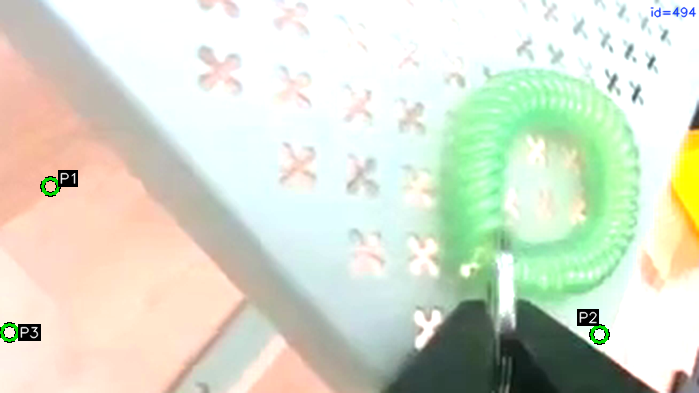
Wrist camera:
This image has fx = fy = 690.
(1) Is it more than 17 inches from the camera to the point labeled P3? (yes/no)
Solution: no
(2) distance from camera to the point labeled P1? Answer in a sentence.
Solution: The z-distance from the camera to the point labeled P1 is 8.4 inches.
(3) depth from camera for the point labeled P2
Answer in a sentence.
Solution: The range from the camera to the point labeled P2 is 5.2 inches.
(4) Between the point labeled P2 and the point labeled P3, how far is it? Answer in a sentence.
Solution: Between the point labeled P3 and the point labeled P2, the distance is 6.1 inches.
